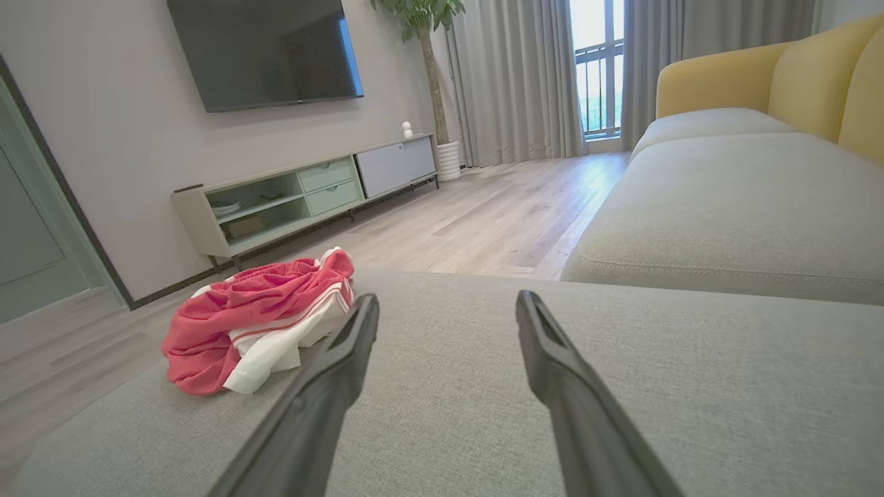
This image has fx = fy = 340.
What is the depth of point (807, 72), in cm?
125.4
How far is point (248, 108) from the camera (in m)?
2.053
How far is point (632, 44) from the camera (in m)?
2.841
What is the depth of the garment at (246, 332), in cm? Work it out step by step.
Real size: about 19.9 cm
Endpoints: (169, 363), (352, 290)
Apparent size = sqrt((352 - 169)^2 + (363 - 290)^2) = 197 px
Depth = focal length * real size / apparent size = 340 * 19.9 / 197 = 34.3 cm
